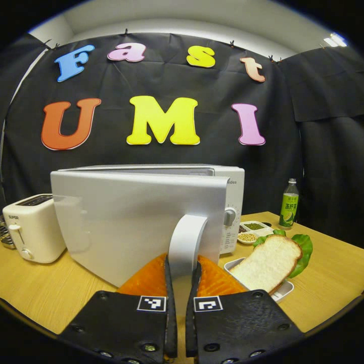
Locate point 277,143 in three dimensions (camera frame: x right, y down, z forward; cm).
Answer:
(60.3, -27.7, 86.7)

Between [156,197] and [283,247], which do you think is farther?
[283,247]

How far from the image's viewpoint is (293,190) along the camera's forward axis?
0.477 metres

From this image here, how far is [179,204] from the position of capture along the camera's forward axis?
0.131 metres

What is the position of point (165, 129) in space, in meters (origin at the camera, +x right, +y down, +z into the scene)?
(-0.080, -0.288, 0.743)

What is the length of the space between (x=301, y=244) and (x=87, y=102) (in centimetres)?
97.5

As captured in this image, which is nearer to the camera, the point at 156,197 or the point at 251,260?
the point at 156,197

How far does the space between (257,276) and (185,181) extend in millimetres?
212

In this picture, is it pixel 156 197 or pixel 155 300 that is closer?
pixel 155 300

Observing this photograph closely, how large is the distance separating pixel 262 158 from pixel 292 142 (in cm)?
30.8

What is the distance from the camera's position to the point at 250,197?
85.8cm

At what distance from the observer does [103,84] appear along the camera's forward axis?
632 mm

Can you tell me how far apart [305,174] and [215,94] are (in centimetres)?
81.5

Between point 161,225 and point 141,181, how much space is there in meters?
0.049

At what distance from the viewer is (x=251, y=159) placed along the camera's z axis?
32.92 inches

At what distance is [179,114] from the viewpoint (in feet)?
2.481

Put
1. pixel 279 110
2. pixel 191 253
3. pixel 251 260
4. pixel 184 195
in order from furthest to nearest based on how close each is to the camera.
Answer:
pixel 279 110, pixel 251 260, pixel 184 195, pixel 191 253

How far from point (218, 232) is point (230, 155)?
74.6cm

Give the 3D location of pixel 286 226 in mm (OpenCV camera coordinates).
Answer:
(392, 187, 494)

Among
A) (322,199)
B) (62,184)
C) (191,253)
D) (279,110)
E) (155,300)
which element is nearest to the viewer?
(155,300)

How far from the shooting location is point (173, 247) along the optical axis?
10.9 cm

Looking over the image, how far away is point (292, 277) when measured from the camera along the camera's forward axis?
16.7 centimetres

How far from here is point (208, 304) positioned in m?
0.056
